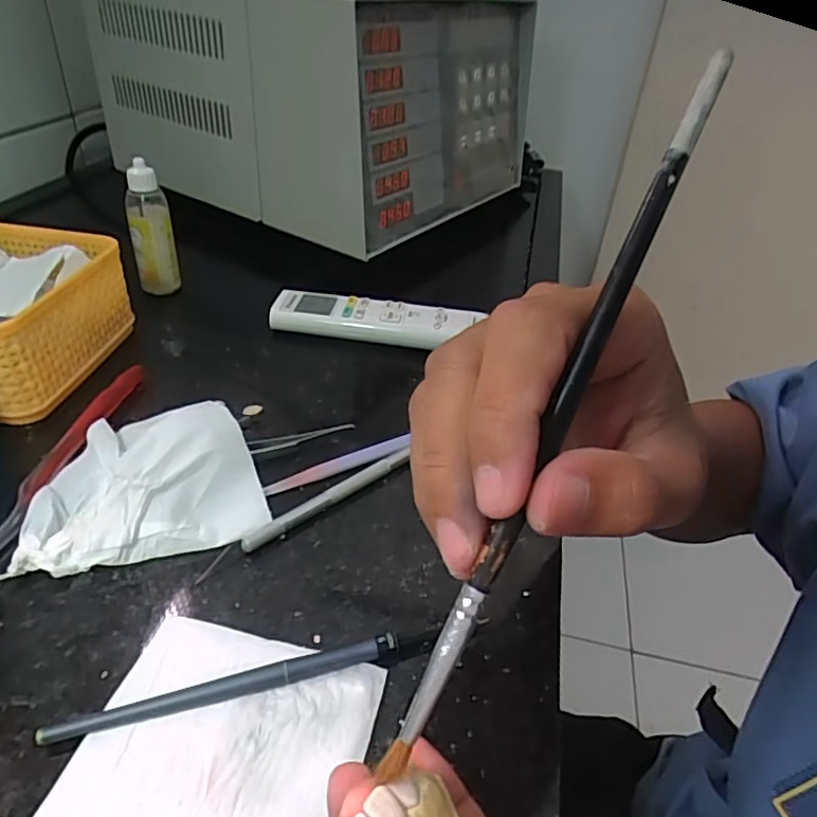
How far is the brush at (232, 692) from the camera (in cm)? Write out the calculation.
Edge pixels: (33, 740), (396, 644)
Real size parallel to the image plane ~ 14.2 cm
Size in the image = sqrt((396 - 33)**2 + (740 - 644)**2) = 375 px
Focal length ~ 600 px
Distance = focal length * real size / size in the image = 600 * 14.2 / 375 = 22.7 cm
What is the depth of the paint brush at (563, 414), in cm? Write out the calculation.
Edge pixels: (731, 51), (386, 783)
Real size parallel to the image plane ~ 18.8 cm
Size in the image = sqrt((731 - 386)**2 + (783 - 51)**2) = 809 px
Distance = focal length * real size / size in the image = 600 * 18.8 / 809 = 13.9 cm
